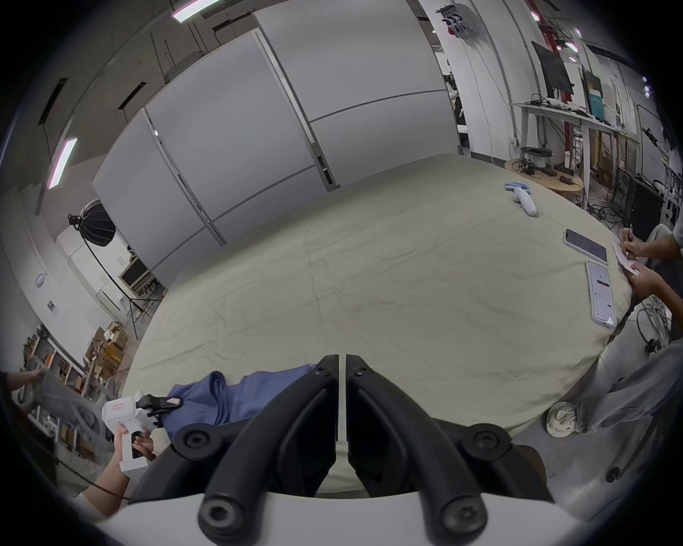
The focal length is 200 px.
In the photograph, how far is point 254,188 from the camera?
1.349 meters

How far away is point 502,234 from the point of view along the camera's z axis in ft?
1.352

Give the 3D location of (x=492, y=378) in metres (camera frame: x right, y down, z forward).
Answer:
(0.231, 0.160, 0.226)

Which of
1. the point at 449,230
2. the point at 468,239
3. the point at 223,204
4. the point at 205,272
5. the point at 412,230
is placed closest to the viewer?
the point at 468,239

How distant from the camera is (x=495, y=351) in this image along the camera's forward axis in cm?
25.2

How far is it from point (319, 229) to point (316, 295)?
344mm

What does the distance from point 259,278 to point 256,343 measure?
0.270 m

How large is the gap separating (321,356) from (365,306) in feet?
0.447

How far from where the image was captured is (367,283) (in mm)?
467

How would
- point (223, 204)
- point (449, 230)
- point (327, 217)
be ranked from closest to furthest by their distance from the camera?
point (449, 230), point (327, 217), point (223, 204)

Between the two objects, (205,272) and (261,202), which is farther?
(261,202)

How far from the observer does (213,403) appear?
331 mm

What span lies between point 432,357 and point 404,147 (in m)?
1.564

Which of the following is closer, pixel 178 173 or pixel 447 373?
pixel 447 373

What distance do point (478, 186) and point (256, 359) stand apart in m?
0.905

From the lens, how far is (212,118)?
3.145 ft

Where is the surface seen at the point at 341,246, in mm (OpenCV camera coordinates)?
(1, -80, 614)

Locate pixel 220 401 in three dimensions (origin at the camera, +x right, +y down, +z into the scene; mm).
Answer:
(-263, 278, 332)

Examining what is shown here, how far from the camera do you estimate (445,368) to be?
272 mm

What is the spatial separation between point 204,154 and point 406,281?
159.5 cm

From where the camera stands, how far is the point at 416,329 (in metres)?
0.342

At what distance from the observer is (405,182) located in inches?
32.84

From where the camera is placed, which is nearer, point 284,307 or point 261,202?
point 284,307
